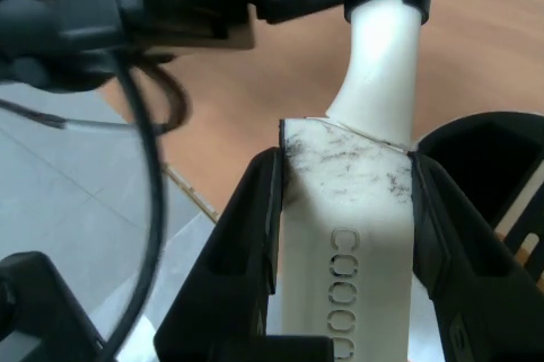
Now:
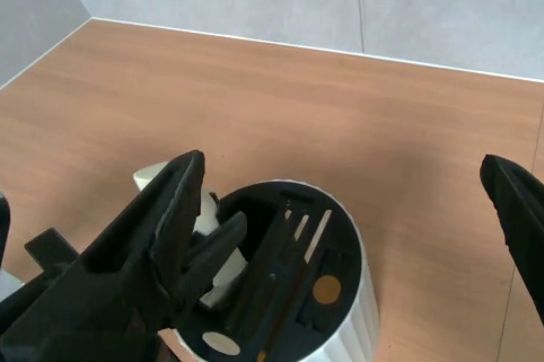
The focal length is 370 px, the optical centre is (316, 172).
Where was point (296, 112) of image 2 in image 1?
[470, 51]
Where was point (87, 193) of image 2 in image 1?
[230, 88]
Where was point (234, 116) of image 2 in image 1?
hidden
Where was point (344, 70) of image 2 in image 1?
[540, 14]
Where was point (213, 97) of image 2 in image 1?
hidden
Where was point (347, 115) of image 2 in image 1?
[535, 67]
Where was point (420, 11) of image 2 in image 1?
out of view
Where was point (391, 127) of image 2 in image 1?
out of view
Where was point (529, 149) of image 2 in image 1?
out of view
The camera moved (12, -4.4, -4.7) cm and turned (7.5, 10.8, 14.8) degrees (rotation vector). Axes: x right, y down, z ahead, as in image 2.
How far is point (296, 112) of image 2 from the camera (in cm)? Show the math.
Same point in image 1: (470, 51)
Lens distortion: small
Without the rotation = (470, 51) rotated by (-7.5, -10.8, -14.8) degrees = (364, 83)
Disparity in x = 364 - 296 = 68 px
Pixels from centre = 364 - 316 = 48 px
Depth = (focal length · move right - pixels from centre · move ahead) / disparity = (370 · 12 - 48 · (-4.7)) / 68 = (4440 - (-225.6)) / 68 = 4665.6 / 68 = 68.6 cm
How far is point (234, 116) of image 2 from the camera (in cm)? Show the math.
Same point in image 1: hidden, so can't triangulate
Depth by eye ≈ 71.0 cm
